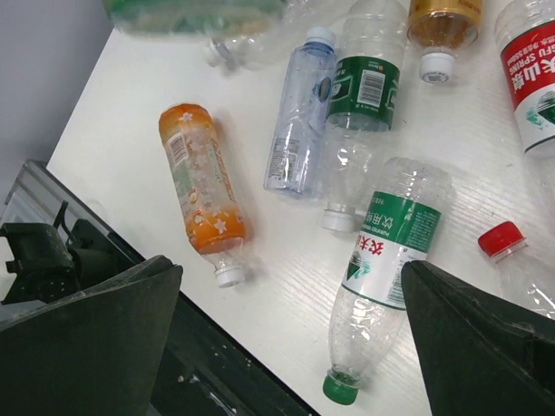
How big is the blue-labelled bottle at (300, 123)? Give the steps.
Actual span ~ 18.1 cm
Edge pixels: (288, 194), (317, 27)
Span in pixels = sqrt((317 - 288)**2 + (194 - 27)**2) = 169 px
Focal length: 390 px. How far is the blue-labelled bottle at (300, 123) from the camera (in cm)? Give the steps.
Depth = focal length * actual span / span in pixels = 390 * 18.1 / 169 = 41.8 cm
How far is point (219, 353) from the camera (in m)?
0.46
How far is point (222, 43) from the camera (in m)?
0.47
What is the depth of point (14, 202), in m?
0.68
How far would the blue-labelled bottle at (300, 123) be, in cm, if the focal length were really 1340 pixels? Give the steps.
Depth = focal length * actual span / span in pixels = 1340 * 18.1 / 169 = 143.5 cm
